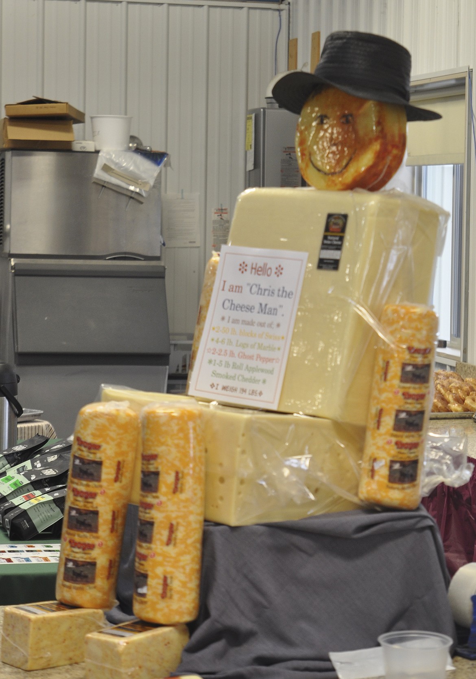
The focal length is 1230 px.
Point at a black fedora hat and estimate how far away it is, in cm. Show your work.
Location: (355, 74)
Endpoints: (278, 81), (409, 73)
Apparent size = √((409 - 278)² + (81 - 73)²) = 131 px
Real size ≈ 23.2 cm
Distance from the camera = focal length × real size / apparent size = 1230 × 23.2 / 131 = 217.8 cm
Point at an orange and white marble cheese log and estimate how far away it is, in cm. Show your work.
Location: (169, 513)
Endpoints: (165, 623), (177, 403)
Apparent size = √((177 - 165)² + (623 - 403)²) = 220 px
Real size ≈ 35.6 cm
Distance from the camera = focal length × real size / apparent size = 1230 × 35.6 / 220 = 199.0 cm
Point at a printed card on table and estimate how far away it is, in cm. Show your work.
Location: (249, 327)
Endpoints: (229, 402), (268, 250)
Apparent size = √((268 - 229)² + (402 - 250)²) = 157 px
Real size ≈ 27.6 cm
Distance from the camera = focal length × real size / apparent size = 1230 × 27.6 / 157 = 216.2 cm
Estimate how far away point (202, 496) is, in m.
2.020
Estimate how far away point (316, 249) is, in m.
2.145
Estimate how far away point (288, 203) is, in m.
2.182
